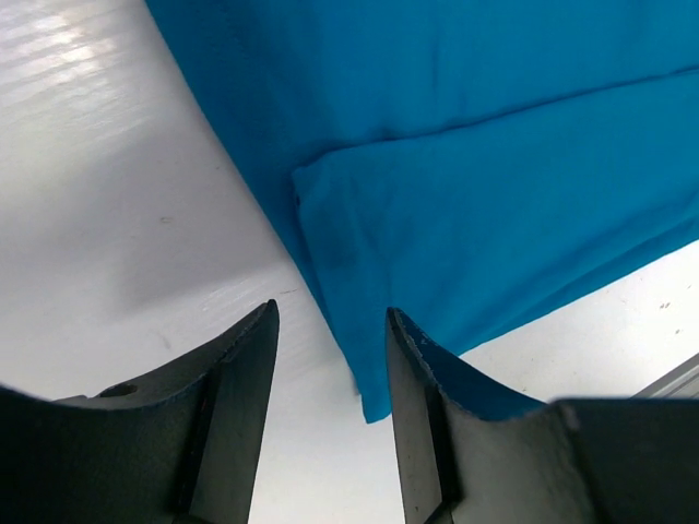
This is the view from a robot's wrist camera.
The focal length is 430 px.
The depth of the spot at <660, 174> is 23cm.
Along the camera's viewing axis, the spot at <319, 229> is 17cm out.
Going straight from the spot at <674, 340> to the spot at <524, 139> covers 25cm.
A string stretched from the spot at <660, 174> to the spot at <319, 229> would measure 19cm.
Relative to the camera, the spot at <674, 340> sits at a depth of 32cm.
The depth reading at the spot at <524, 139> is 19cm.
